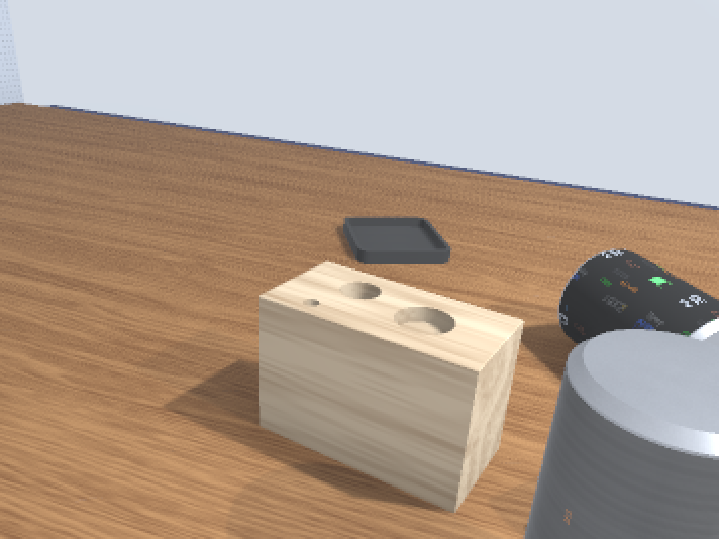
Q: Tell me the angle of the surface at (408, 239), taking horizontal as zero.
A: about 3 degrees
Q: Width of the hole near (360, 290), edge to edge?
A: about 0.022 meters
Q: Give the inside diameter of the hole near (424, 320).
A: about 0.030 meters
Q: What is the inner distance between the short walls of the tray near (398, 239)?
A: about 0.090 meters
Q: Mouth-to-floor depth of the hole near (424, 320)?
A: about 0.009 meters
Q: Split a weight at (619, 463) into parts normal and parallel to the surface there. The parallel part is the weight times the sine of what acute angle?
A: about 90 degrees
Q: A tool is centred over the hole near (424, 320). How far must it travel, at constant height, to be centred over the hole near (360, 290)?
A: about 0.043 meters
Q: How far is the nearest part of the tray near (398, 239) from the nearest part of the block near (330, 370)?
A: about 0.196 meters
